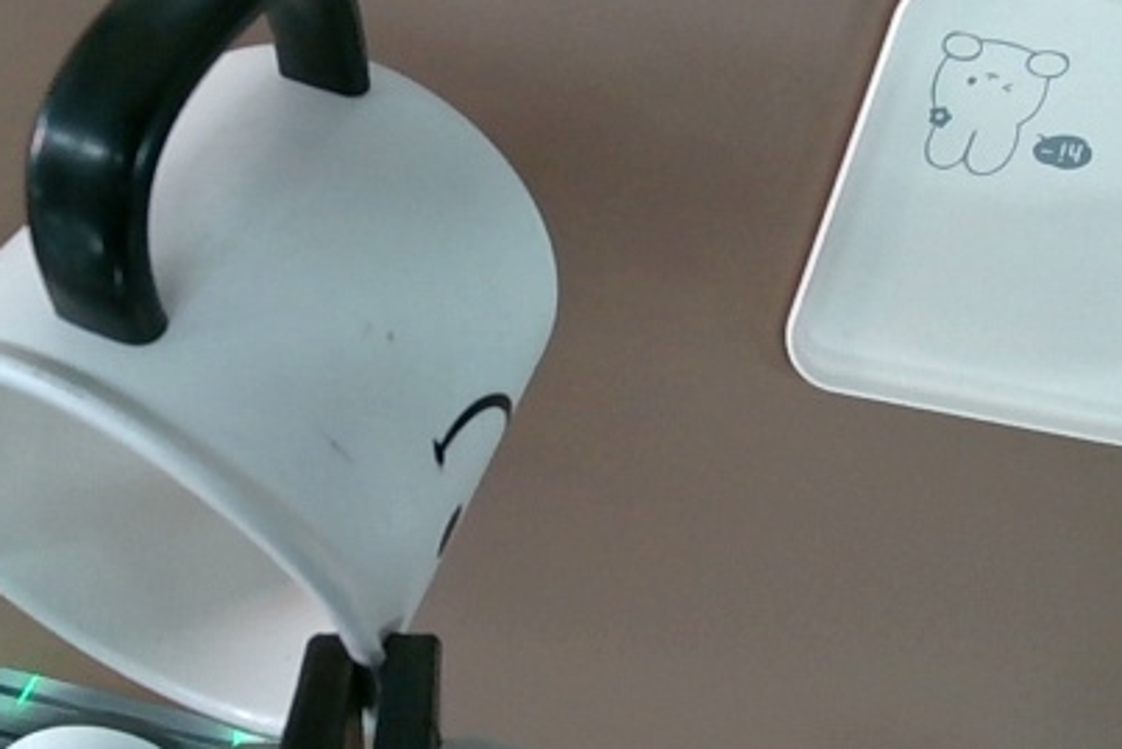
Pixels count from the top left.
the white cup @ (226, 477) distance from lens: 13.0 centimeters
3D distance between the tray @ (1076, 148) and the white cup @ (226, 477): 50.4 centimeters
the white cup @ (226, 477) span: 11.2 centimeters
